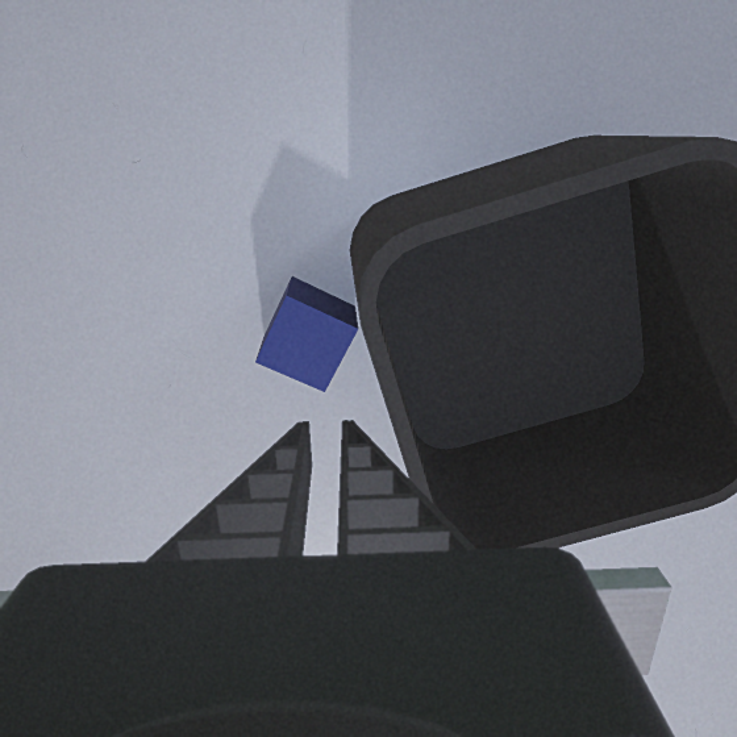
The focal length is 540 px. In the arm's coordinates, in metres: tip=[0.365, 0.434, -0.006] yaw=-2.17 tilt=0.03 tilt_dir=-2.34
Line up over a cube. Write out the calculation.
Cube: at (308, 334)
Where the gripper would land: (328, 360)
Error right in the picture ~ -0.008 m
Error up in the picture ~ 0.012 m
Picture right, in the arm's axes = (cos(yaw), sin(yaw)) = (cos(-2.17), sin(-2.17)) = (-0.564, -0.826)
Picture up, in the arm's axes = (-sin(yaw), cos(yaw)) = (0.826, -0.564)
Move = error right * picture right + error up * picture up = -0.008 * (-0.564, -0.826) + 0.012 * (0.826, -0.564) = (0.014, 0.000) m
New position = tip + move = (0.365, 0.434) + (0.014, 0.000) = (0.379, 0.434) m
Length of the move = sqrt(0.014**2 + 0.000**2) = 0.014 m
Lined up before moving (within 0.02 m)? 0.014 < 0.02, so yes
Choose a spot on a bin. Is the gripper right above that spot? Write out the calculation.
Bin: at (561, 336)
Where the gripper would land: (328, 360)
Error right in the picture ~ 0.111 m
Error up in the picture ~ -0.005 m (measured parallel to the ground, though from here the point appears above the landing spot)
Picture right, in the arm's axes = (cos(yaw), sin(yaw)) = (cos(-2.17), sin(-2.17)) = (-0.564, -0.826)
Picture up, in the arm's axes = (-sin(yaw), cos(yaw)) = (0.826, -0.564)
Move = error right * picture right + error up * picture up = 0.111 * (-0.564, -0.826) + (-0.005) * (0.826, -0.564) = (-0.067, -0.089) m
New position = tip + move = (0.365, 0.434) + (-0.067, -0.089) = (0.298, 0.345) m
Length of the move = sqrt((-0.067)**2 + (-0.089)**2) = 0.111 m
Lined up (within 0.02 m)? 0.111 >= 0.02, so no
